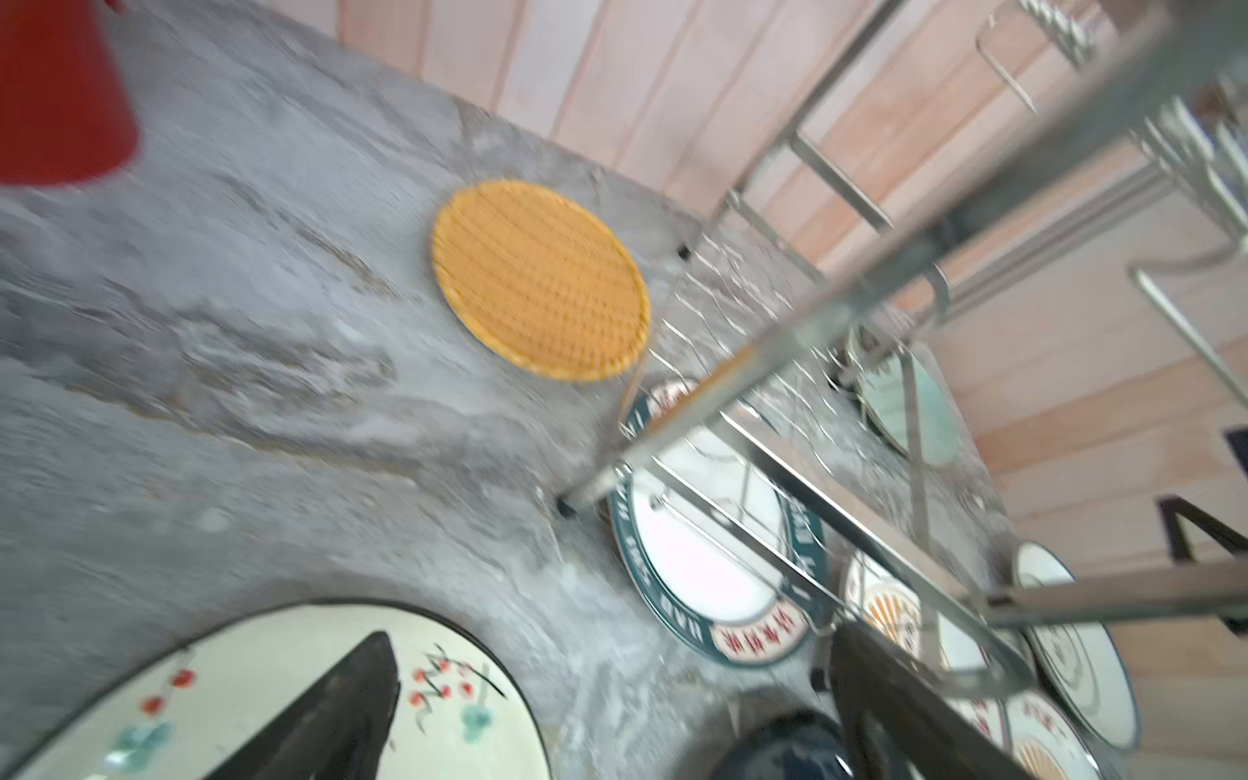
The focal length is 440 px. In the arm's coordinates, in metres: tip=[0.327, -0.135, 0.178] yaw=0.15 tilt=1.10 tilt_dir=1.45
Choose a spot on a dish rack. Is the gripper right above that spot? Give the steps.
Dish rack: pixel (777, 359)
Where the gripper would land: (458, 684)
Error right in the picture ≈ 0.056 m
Error up in the picture ≈ 0.082 m
Picture right, in the arm's axes = (cos(yaw), sin(yaw)) = (cos(0.15), sin(0.15)) = (0.989, 0.149)
Picture up, in the arm's axes = (-sin(yaw), cos(yaw)) = (-0.149, 0.989)
Move = error right · picture right + error up · picture up = 0.056 · (0.989, 0.149) + 0.082 · (-0.149, 0.989) = (0.043, 0.089) m
Goal = tip + move = (0.327, -0.135) + (0.043, 0.089) = (0.370, -0.046) m
Length of the move = √(0.043² + 0.089²) = 0.099 m
Lined up (within 0.02 m)? 0.099 ≥ 0.02, so no
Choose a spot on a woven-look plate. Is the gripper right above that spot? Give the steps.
Woven-look plate: pixel (539, 277)
Where the gripper would land: (458, 684)
Error right in the picture ≈ 0.019 m
Error up in the picture ≈ 0.267 m
Picture right, in the arm's axes = (cos(yaw), sin(yaw)) = (cos(0.15), sin(0.15)) = (0.989, 0.149)
Picture up, in the arm's axes = (-sin(yaw), cos(yaw)) = (-0.149, 0.989)
Move = error right · picture right + error up · picture up = 0.019 · (0.989, 0.149) + 0.267 · (-0.149, 0.989) = (-0.021, 0.267) m
Goal = tip + move = (0.327, -0.135) + (-0.021, 0.267) = (0.306, 0.132) m
Length of the move = √((-0.021)² + 0.267²) = 0.268 m
Lined up (within 0.02 m)? 0.268 ≥ 0.02, so no
